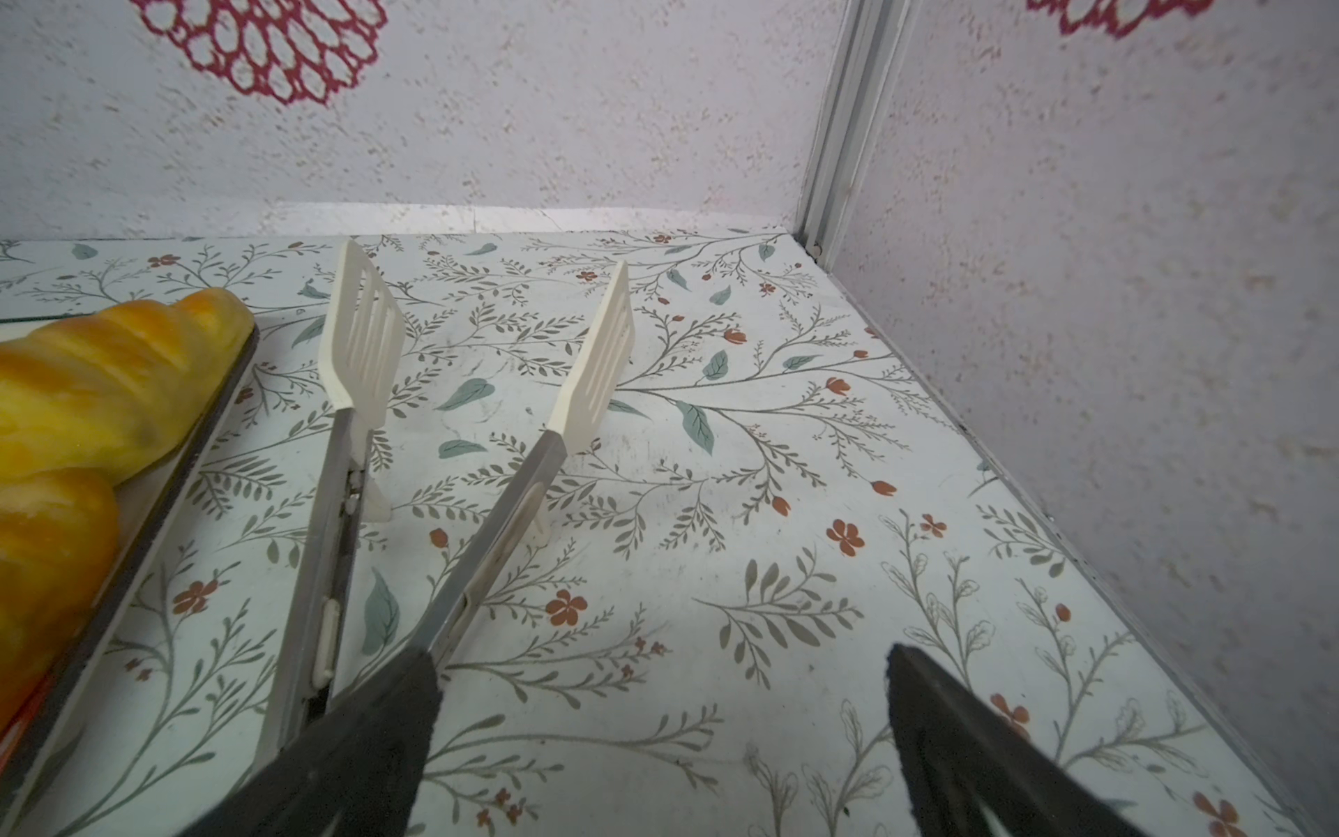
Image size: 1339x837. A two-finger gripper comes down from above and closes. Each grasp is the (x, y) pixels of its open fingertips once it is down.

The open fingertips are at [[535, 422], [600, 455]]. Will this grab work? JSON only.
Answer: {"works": true}

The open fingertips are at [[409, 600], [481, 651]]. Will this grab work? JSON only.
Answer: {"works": false, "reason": "off_balance"}

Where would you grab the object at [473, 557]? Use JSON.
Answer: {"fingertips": [[532, 430], [597, 454]]}

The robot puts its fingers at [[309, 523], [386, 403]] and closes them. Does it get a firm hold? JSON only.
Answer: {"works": false, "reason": "slips"}

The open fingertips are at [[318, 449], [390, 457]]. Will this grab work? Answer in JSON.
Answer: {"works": true}

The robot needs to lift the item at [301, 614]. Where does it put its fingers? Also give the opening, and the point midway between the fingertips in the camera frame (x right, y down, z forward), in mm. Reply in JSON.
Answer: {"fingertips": [[312, 463], [398, 452]], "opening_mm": 32, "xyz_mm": [-128, 19, 193]}

